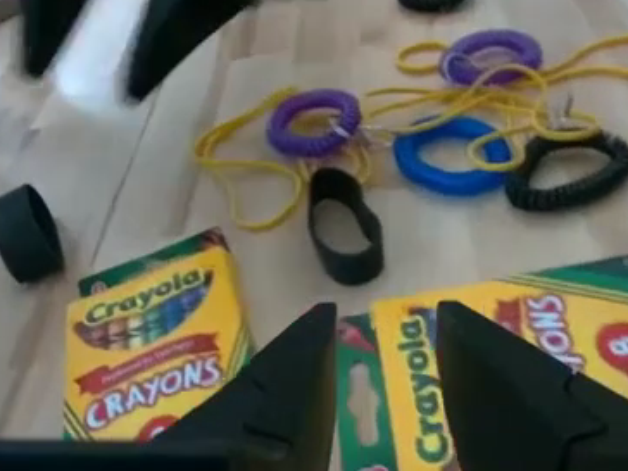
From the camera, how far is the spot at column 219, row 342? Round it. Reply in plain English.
Along the camera's viewing axis, the spot at column 219, row 342 is 8 inches out.
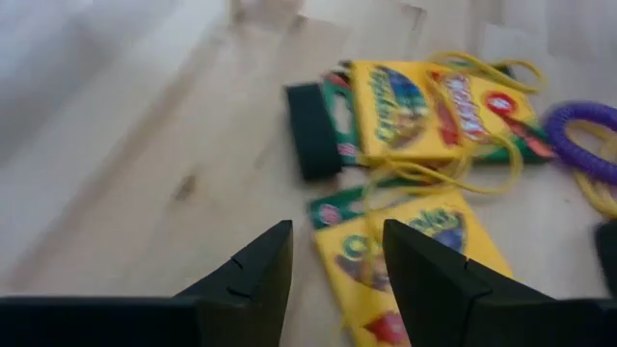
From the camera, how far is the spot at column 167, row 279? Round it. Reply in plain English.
Along the camera's viewing axis, the spot at column 167, row 279 is 5 inches out.
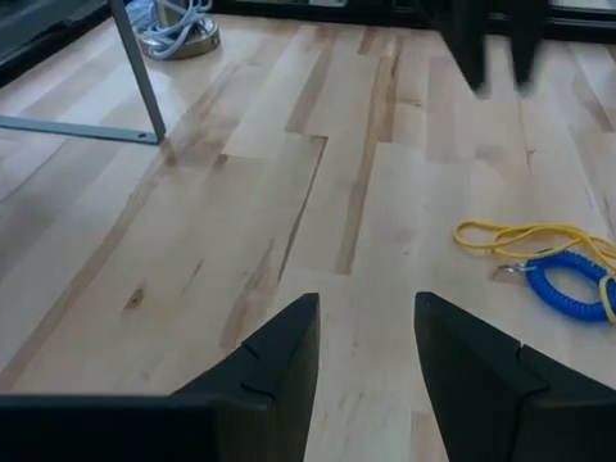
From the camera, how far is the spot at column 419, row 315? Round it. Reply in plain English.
Along the camera's viewing axis, the spot at column 419, row 315 is 4 inches out.
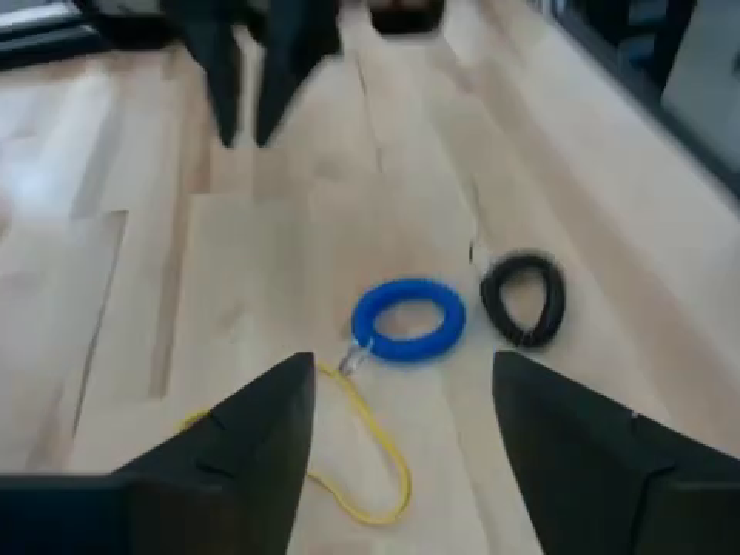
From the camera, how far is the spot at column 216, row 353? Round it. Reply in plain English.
Along the camera's viewing axis, the spot at column 216, row 353 is 10 inches out.
